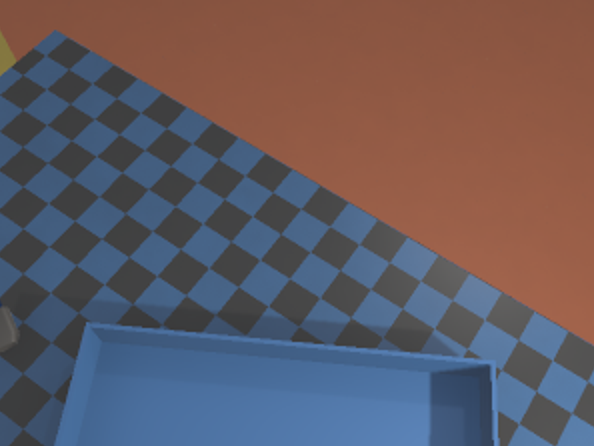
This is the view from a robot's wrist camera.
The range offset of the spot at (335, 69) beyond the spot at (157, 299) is 1.1 meters.
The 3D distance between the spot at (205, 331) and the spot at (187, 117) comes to 0.2 meters.
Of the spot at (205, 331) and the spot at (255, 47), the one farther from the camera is the spot at (255, 47).
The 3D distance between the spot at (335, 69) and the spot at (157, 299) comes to 1.2 meters.
